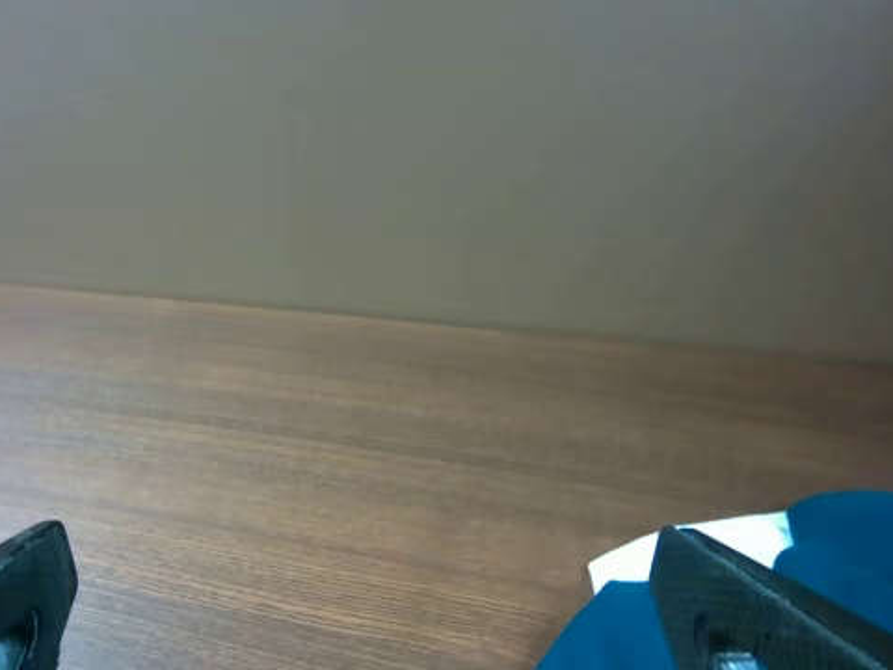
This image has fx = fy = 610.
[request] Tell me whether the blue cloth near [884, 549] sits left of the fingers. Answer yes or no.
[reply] no
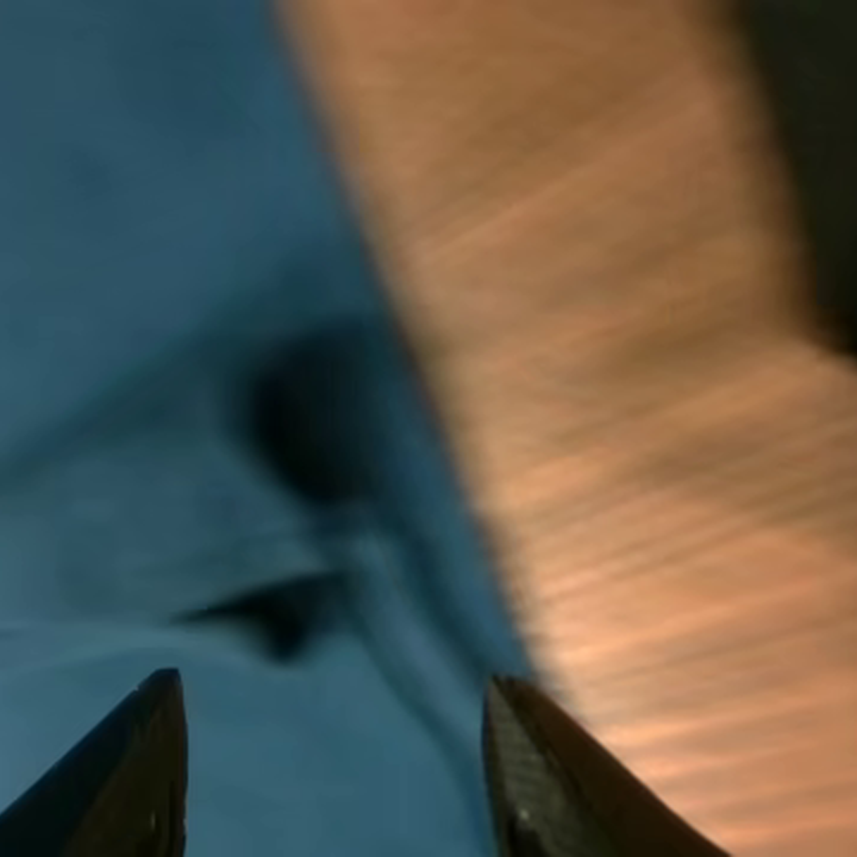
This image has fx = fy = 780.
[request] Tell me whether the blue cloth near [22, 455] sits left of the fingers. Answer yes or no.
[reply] yes
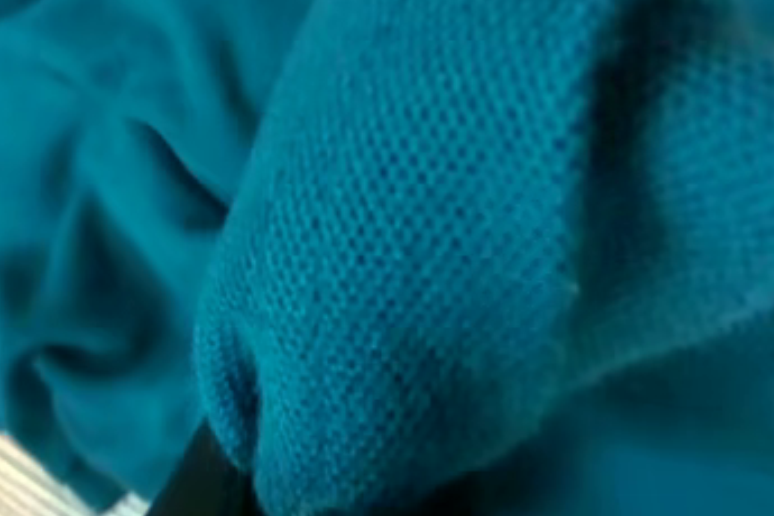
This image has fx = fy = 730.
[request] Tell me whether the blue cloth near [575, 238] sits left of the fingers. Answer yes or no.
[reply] no
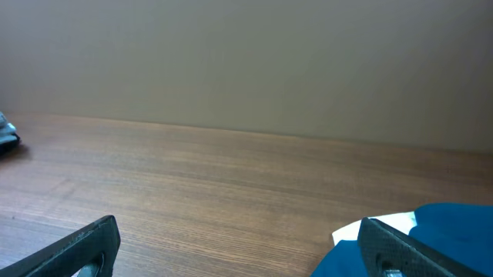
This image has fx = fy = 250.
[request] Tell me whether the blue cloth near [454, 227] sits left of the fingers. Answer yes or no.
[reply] no
